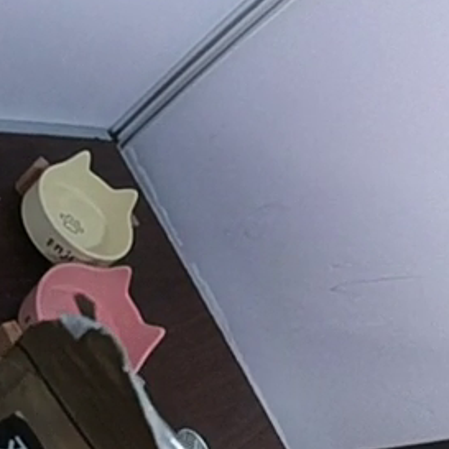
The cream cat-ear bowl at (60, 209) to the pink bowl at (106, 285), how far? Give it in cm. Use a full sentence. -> As the crow flies, the cream cat-ear bowl at (60, 209) to the pink bowl at (106, 285) is 11.2 centimetres.
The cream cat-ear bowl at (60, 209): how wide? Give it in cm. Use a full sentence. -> The cream cat-ear bowl at (60, 209) is approximately 13.0 centimetres in width.
